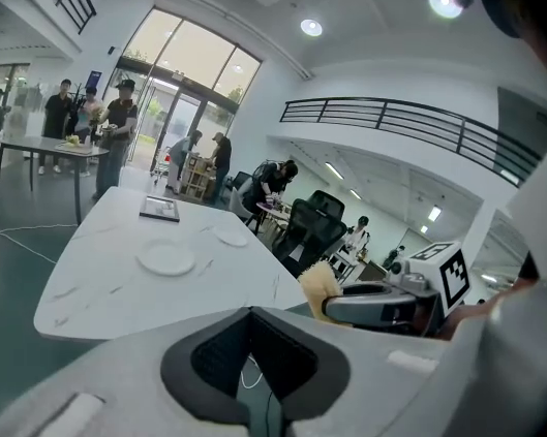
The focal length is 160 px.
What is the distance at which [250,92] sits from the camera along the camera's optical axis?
3899mm

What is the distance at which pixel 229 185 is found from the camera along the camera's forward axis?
3957mm

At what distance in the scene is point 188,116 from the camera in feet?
11.248

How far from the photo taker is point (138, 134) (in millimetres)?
2883

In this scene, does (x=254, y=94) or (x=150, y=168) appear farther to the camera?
(x=254, y=94)

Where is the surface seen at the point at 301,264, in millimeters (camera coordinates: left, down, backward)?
(-269, 436, -1436)

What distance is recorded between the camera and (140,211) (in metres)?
0.439

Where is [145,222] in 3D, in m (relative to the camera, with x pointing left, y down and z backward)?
(0.428, 0.007, -0.422)

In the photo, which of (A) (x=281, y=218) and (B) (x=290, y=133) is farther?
(B) (x=290, y=133)

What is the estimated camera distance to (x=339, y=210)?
1.275 m

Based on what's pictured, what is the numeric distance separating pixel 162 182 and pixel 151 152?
102.7 centimetres

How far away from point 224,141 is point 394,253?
20.124 feet

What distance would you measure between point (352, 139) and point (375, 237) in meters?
3.775

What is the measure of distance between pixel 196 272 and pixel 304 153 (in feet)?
18.559

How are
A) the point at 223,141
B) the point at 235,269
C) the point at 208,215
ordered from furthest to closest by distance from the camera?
the point at 223,141
the point at 208,215
the point at 235,269

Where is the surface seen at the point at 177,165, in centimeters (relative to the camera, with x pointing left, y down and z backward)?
(200.6, -116.9, -288.3)

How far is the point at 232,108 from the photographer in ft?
13.042

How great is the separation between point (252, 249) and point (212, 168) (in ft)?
10.155

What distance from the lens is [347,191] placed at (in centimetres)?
560.2

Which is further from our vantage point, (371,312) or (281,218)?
(281,218)

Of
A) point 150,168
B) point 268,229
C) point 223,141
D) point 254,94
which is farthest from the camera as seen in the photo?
point 254,94

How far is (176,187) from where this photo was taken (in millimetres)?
3049

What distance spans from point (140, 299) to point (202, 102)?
4.907 m
